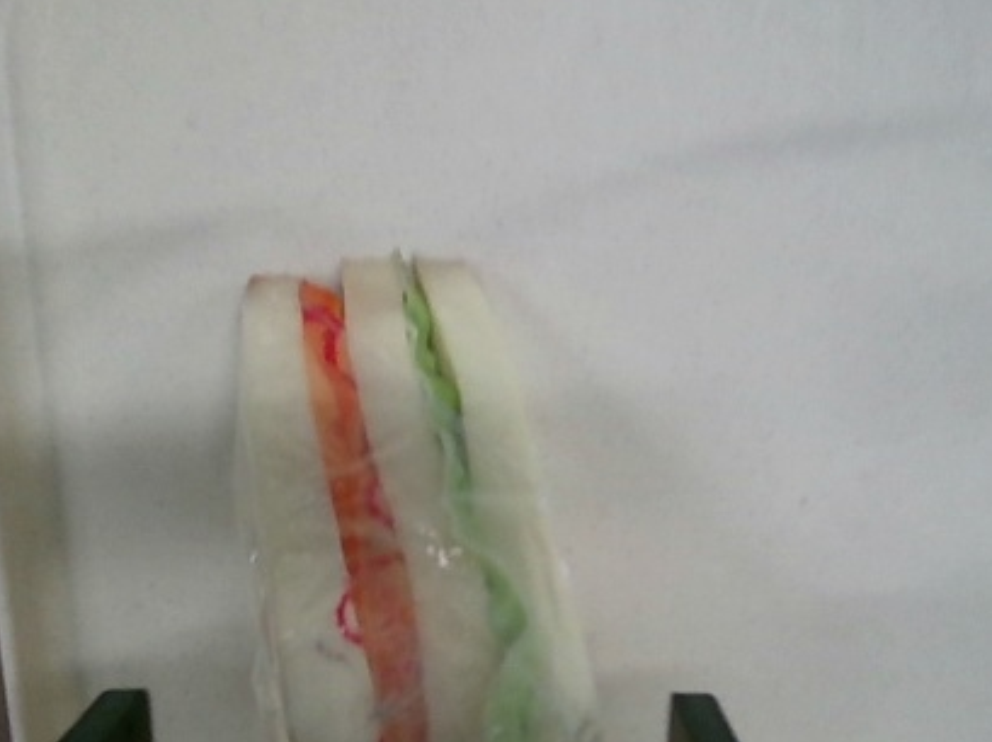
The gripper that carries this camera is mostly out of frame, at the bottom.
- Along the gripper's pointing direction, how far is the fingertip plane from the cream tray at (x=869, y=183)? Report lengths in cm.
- about 5.3 cm
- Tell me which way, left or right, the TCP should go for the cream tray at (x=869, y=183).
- right
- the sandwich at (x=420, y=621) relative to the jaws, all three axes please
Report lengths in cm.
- right 0.1 cm, up 2.1 cm, back 0.9 cm
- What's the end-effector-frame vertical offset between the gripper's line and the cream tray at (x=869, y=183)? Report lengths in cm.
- up 9.4 cm
